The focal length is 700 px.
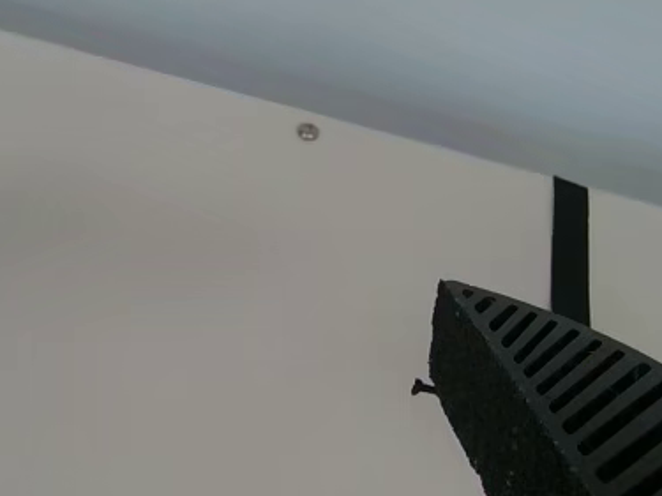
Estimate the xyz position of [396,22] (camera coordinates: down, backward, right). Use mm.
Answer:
(-143, -466, 40)

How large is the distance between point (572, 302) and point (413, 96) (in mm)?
179

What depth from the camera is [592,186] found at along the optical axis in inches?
21.59

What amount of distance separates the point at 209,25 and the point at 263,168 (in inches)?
4.61

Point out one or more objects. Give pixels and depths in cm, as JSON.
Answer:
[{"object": "strip", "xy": [571, 251], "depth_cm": 46.0}]

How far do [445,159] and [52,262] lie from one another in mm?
263

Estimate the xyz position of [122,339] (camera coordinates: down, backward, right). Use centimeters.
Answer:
(4.9, -35.9, -11.1)

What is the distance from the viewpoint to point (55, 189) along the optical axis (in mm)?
402

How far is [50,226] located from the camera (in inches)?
15.24

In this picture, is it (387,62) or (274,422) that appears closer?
(274,422)

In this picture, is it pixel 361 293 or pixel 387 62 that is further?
pixel 387 62

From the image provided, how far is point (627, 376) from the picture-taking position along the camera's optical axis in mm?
90

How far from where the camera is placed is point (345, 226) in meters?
0.433

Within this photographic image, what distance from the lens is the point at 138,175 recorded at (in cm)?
42.0

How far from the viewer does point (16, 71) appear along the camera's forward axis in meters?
0.444

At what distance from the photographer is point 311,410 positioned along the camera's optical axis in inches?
14.24

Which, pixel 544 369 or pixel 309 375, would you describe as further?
pixel 309 375

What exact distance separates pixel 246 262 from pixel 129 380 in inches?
3.87
